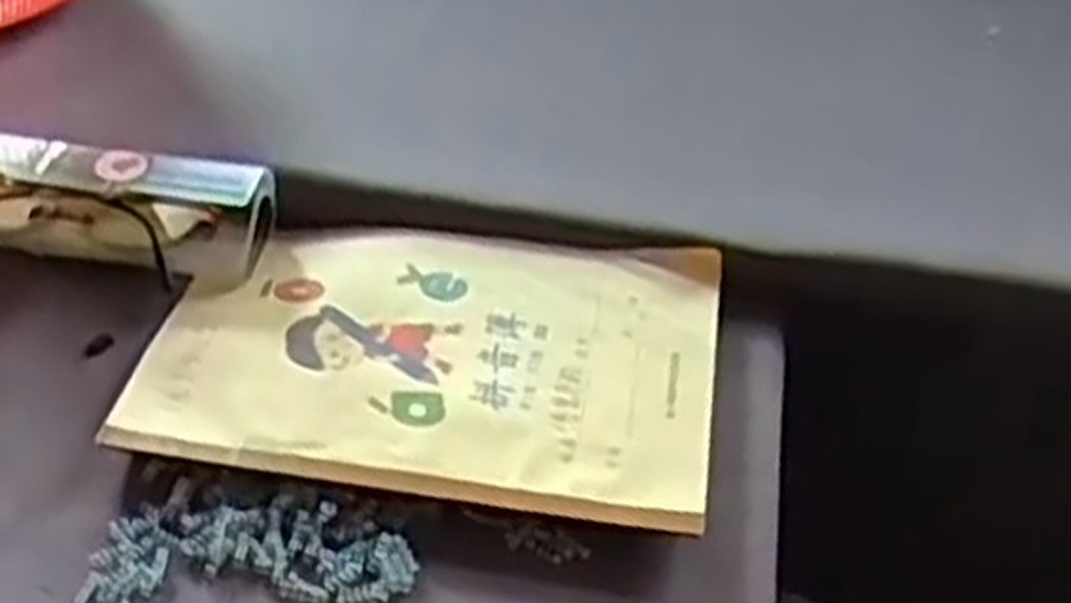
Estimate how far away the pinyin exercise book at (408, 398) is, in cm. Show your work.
Edge pixels: (118, 394), (713, 433)
Real size: about 21.9 cm
Size in pixels = sqrt((713 - 118)^2 + (433 - 394)^2) = 596 px
Focal length: about 1390 px
Distance from the camera = focal length * real size / size in pixels = 1390 * 21.9 / 596 = 51.1 cm
